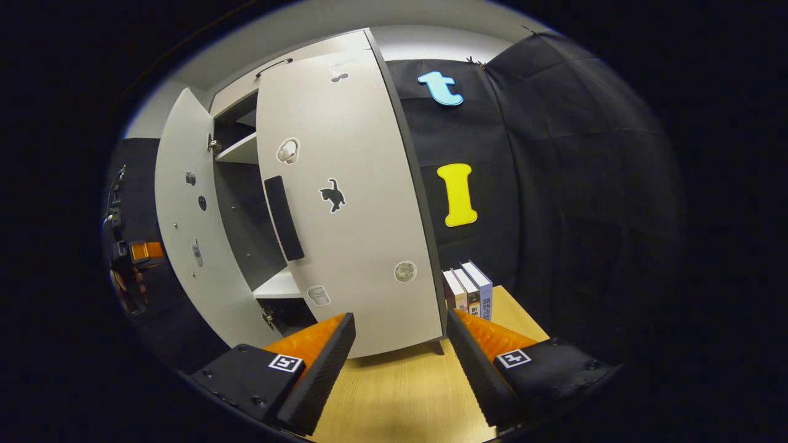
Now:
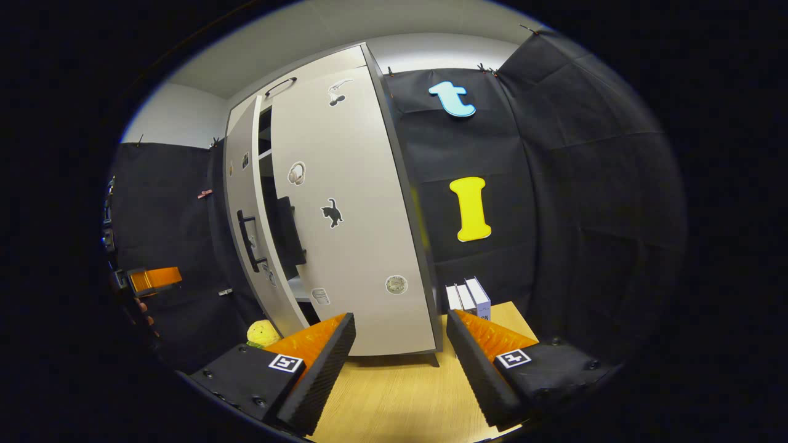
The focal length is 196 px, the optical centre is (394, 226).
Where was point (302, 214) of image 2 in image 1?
[297, 197]
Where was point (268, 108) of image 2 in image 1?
[255, 91]
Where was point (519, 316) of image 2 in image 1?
[511, 299]
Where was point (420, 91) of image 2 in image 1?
[409, 79]
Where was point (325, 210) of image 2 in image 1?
[324, 192]
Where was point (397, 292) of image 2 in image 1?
[405, 279]
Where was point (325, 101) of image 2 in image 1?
[327, 78]
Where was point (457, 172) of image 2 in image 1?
[444, 158]
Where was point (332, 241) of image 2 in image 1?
[334, 226]
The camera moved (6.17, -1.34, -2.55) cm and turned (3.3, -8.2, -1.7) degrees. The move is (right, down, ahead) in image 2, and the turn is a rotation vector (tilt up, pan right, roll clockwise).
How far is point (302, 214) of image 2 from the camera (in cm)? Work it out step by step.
In image 1: (297, 197)
Lens distortion: too large to triangulate
Depth by eye ≈ 34.6 cm
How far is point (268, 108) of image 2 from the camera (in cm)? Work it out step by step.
In image 1: (255, 91)
Lens distortion: too large to triangulate
Depth by eye ≈ 37.4 cm
